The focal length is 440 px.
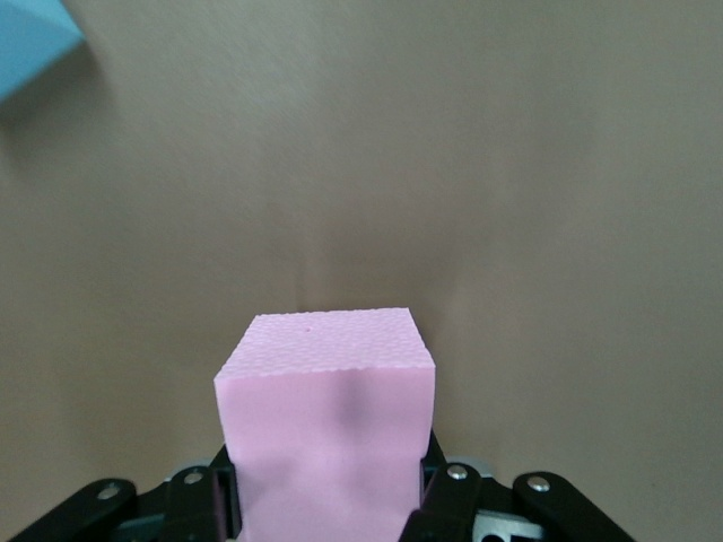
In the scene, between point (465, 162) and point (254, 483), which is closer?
point (254, 483)

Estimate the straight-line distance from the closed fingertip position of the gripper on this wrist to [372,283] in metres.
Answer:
0.071

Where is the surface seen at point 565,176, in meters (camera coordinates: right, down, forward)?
(0.090, -0.043, 0.194)

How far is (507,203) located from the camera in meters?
0.197

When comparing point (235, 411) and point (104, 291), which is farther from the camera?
point (104, 291)

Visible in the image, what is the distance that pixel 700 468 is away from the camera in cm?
22.9

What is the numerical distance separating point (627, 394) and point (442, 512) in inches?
6.76

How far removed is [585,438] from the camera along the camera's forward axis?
225 millimetres

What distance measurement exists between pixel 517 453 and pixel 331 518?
0.458 ft

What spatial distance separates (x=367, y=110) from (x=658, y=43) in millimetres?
124

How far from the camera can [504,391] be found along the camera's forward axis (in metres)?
0.220

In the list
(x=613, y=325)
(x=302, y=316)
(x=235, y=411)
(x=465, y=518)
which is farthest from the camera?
(x=613, y=325)

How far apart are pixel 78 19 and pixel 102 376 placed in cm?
16.4

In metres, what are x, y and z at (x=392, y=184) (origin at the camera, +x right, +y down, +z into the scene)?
(0.013, -0.040, 0.196)

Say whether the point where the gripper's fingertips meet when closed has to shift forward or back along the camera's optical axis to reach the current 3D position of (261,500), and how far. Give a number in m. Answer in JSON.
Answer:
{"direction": "back", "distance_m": 0.042}

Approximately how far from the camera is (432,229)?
201mm

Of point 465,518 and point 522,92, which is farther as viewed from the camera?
point 522,92

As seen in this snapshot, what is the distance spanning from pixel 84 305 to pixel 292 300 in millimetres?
103

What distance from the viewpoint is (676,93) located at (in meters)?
0.185

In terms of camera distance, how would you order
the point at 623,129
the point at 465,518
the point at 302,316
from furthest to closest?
the point at 623,129, the point at 302,316, the point at 465,518

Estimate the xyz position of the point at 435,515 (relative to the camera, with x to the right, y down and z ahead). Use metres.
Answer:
(0.015, 0.051, 0.091)

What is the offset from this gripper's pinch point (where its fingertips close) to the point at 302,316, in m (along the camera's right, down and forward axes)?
(-0.013, -0.043, 0.004)

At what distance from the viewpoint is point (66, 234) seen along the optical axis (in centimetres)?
20.5

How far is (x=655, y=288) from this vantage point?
0.206m

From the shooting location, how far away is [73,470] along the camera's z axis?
233 mm

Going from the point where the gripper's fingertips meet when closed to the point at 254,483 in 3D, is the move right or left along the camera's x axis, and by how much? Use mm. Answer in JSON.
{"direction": "left", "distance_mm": 20}
